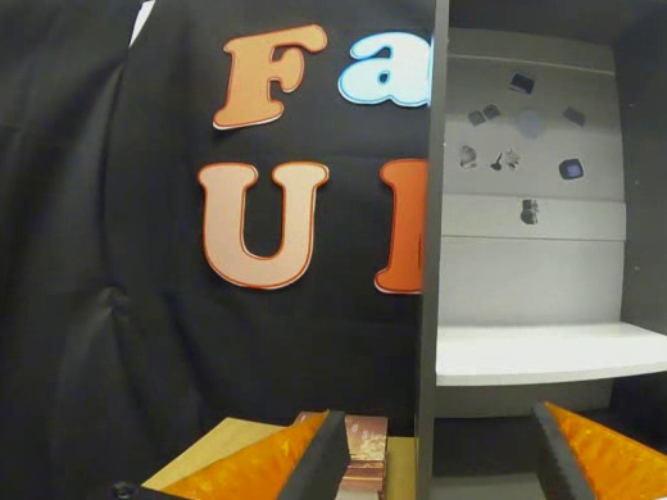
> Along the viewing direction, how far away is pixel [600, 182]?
The camera is 615 millimetres from pixel [600, 182].
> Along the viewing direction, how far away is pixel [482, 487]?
The camera is 431 millimetres from pixel [482, 487].
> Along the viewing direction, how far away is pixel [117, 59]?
The camera is 988 millimetres from pixel [117, 59].
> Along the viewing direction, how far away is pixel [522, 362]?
The camera is 418 millimetres from pixel [522, 362].
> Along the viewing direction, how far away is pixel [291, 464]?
The camera is 115 millimetres from pixel [291, 464].
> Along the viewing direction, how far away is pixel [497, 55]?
The camera is 655 millimetres from pixel [497, 55].
